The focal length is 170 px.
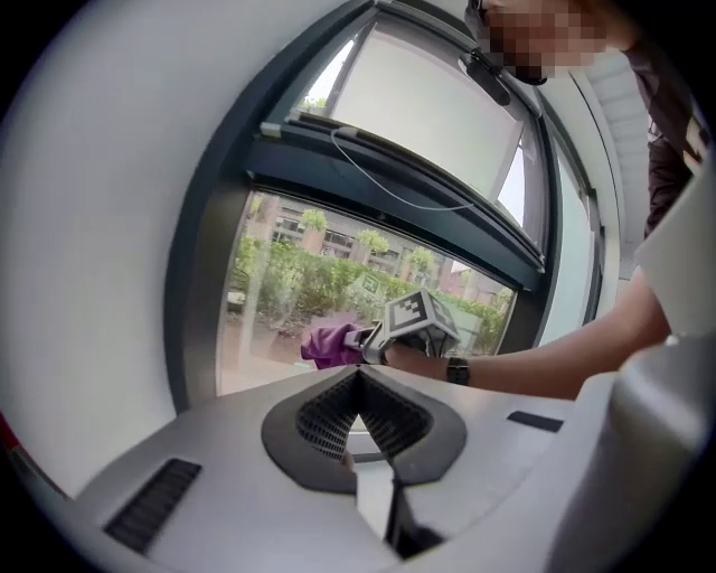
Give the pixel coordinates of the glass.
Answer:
[297,280]

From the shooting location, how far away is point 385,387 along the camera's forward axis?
0.255 feet

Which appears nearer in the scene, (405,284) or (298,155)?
(298,155)

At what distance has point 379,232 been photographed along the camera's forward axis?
1.134 feet

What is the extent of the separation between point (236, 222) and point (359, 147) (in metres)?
0.237

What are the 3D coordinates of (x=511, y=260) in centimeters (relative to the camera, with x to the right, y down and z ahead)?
(39.0, -6.0, 33.8)

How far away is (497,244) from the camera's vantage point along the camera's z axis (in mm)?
317

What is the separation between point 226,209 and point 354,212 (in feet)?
0.691

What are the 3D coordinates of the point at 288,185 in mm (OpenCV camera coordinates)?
(-111, -158, 235)

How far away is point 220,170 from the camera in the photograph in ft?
0.505

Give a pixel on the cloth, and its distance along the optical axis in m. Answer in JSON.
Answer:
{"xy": [328, 343], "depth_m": 0.316}

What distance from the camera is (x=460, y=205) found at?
0.866ft

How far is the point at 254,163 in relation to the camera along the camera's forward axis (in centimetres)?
19.9

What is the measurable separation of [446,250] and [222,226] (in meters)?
0.427

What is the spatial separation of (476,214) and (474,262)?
0.134 meters

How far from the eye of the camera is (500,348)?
0.488 meters

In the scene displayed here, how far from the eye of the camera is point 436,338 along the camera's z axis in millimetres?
200

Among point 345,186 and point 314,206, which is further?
point 314,206
